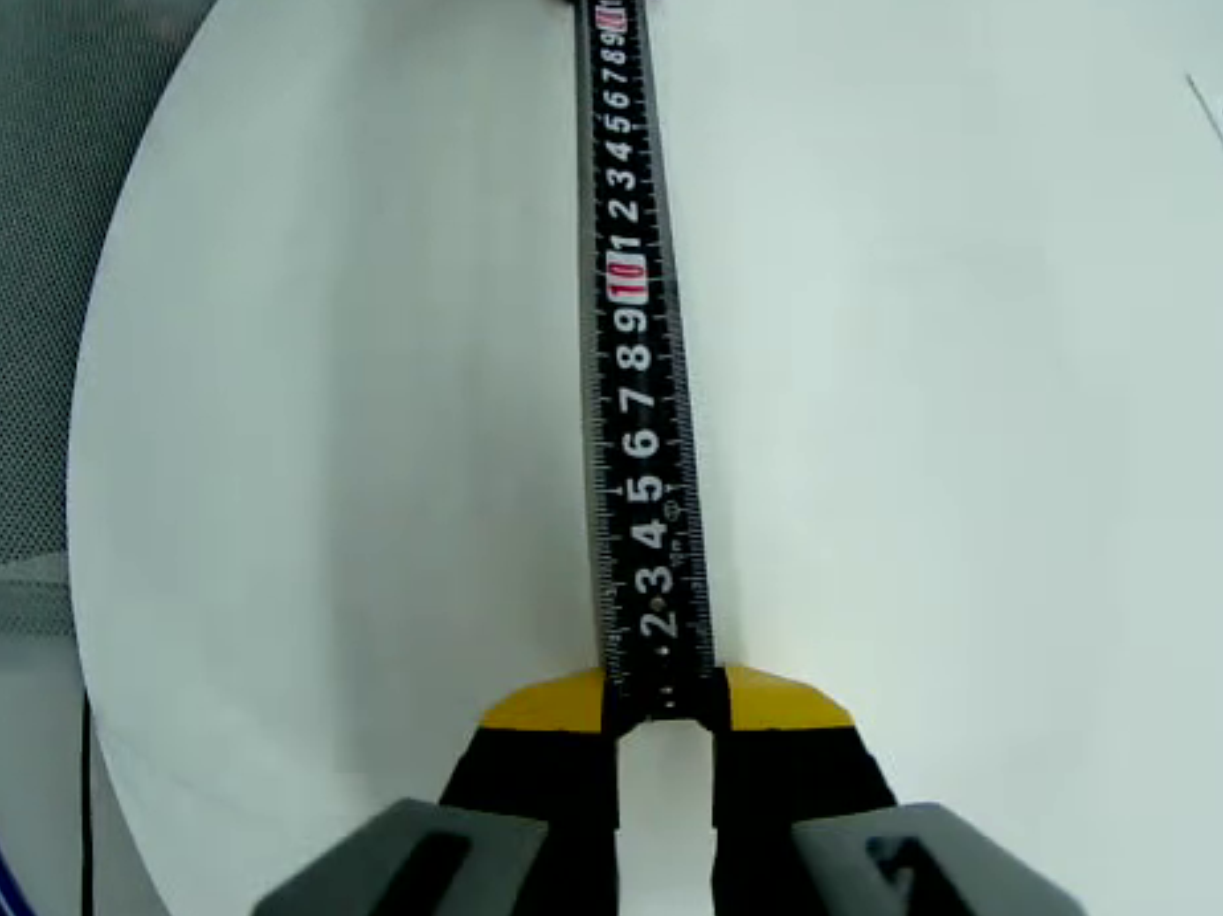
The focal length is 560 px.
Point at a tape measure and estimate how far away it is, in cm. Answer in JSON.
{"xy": [644, 483], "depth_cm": 11.7}
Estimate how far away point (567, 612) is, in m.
0.127
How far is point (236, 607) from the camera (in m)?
0.128
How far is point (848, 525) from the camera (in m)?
0.130
